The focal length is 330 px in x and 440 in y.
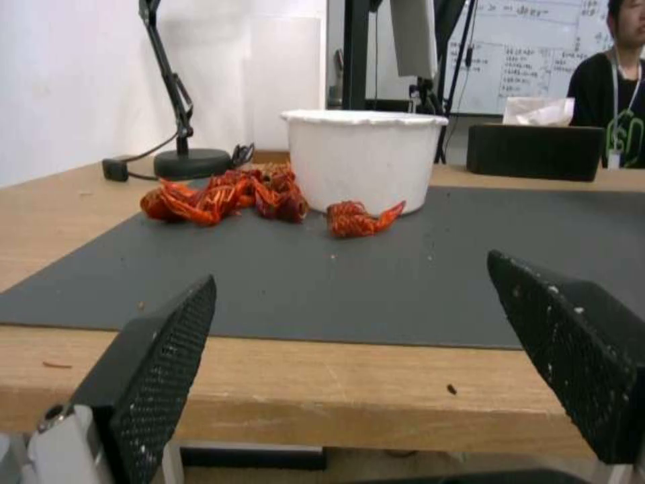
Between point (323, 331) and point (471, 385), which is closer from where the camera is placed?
point (471, 385)

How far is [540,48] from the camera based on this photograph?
7.565 ft

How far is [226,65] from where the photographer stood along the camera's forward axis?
735 mm

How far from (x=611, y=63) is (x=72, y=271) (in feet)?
6.929

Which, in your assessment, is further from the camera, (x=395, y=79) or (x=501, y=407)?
(x=395, y=79)

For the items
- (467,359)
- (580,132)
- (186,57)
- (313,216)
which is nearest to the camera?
(467,359)

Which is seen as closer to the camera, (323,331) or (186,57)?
(323,331)

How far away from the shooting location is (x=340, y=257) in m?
0.307

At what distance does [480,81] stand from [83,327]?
2681 mm

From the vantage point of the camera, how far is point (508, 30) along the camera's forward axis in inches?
89.66

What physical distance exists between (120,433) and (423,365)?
15.8cm

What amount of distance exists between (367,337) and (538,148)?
24.34 inches

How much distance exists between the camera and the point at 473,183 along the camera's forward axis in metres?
0.608

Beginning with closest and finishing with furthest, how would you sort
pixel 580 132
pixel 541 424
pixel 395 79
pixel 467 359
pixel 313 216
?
pixel 541 424 → pixel 467 359 → pixel 313 216 → pixel 580 132 → pixel 395 79

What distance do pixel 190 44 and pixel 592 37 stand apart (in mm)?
2812

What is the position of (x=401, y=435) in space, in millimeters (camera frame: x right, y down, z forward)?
(41, 71, 165)

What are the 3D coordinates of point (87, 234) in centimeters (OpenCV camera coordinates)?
(-25.1, -1.1, 35.2)

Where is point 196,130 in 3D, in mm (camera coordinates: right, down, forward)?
(-292, -206, 772)

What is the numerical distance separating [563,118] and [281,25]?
583 millimetres

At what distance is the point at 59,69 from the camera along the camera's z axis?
74.1 cm

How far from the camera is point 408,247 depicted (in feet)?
1.094

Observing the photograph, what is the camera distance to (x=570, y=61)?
2.326 m

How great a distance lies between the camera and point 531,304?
0.094 meters
